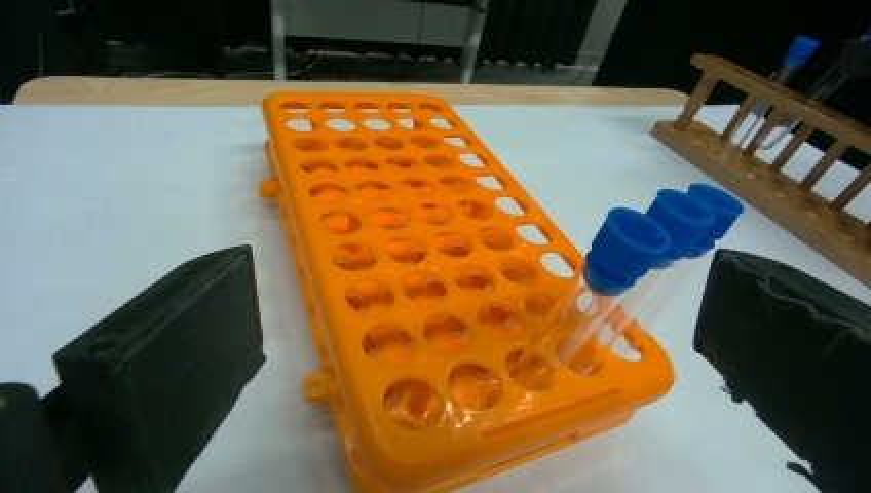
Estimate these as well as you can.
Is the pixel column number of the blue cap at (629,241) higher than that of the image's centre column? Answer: yes
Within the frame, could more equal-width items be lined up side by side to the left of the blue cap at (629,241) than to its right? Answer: yes
